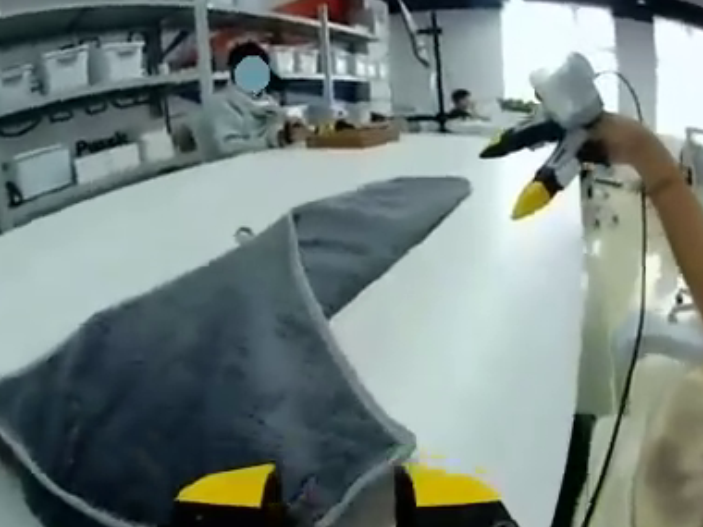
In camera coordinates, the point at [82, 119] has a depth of 86.6 in.
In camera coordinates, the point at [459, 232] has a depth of 18.2 in.
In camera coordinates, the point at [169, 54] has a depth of 105.4 in.
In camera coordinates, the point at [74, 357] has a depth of 8.9 in.
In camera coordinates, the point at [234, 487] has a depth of 3.6 in.
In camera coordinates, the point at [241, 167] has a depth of 44.2 in.
